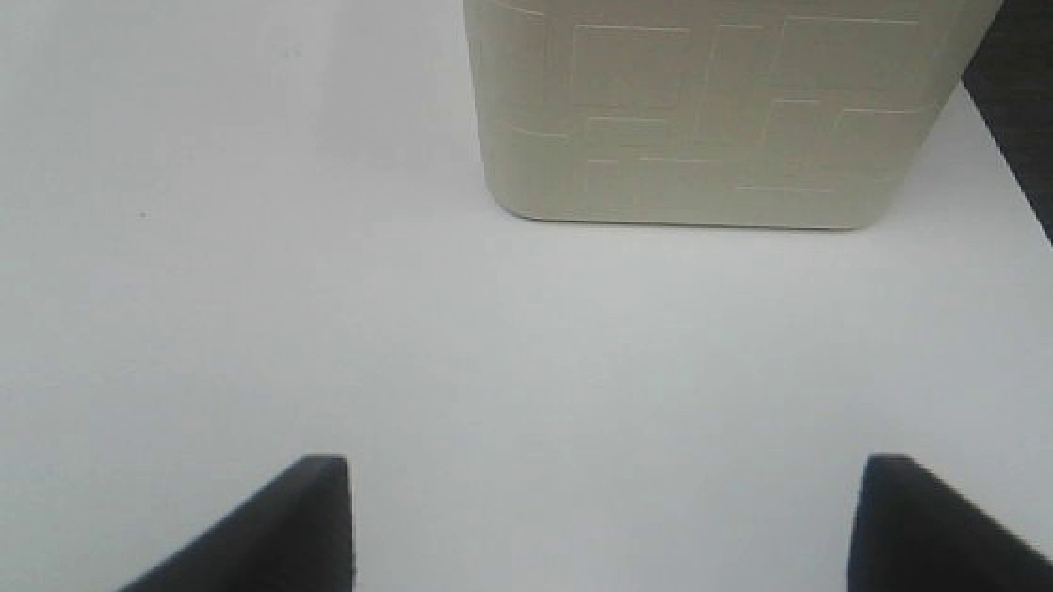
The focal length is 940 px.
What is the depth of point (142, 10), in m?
0.506
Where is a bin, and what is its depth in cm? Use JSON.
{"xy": [756, 68], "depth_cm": 34.2}
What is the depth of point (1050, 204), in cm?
149.0
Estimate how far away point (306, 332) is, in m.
0.379
